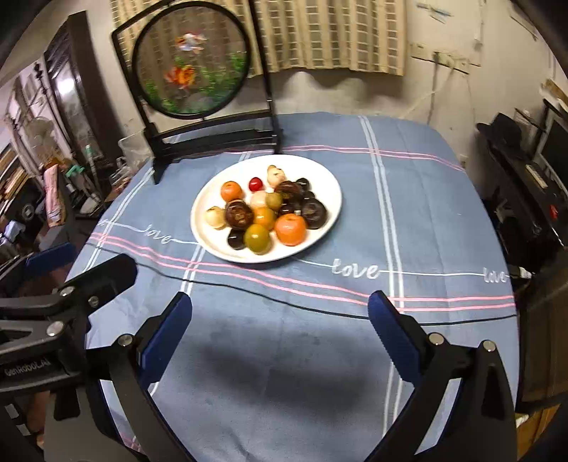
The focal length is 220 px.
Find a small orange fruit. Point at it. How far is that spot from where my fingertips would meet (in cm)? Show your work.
Where the fingertips would meet: pixel (283, 292), depth ≈ 12.9 cm
Small orange fruit: pixel (290, 225), depth ≈ 30.1 cm
Ahead = object depth - fingertip depth = 30.1 - 12.9 = 17.2 cm
Right of the fingertips ≈ 1.2 cm
Down from the fingertips ≈ -4.6 cm
Distance = √(ahead² + right² + down²) = √(17.2² + 1.2² + (-4.6)²) = 17.8 cm
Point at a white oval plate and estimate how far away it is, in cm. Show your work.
Location: (326, 188)
Edges: (191, 229), (340, 187)
Apparent size = √((340 - 191)² + (229 - 187)²) = 155 px
Actual size ≈ 25.5 cm
Distance from the camera = focal length · actual size / apparent size = 220 · 25.5 / 155 = 36.2 cm
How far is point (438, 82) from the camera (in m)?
0.657
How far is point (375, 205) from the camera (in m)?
0.343
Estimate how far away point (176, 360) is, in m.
0.237
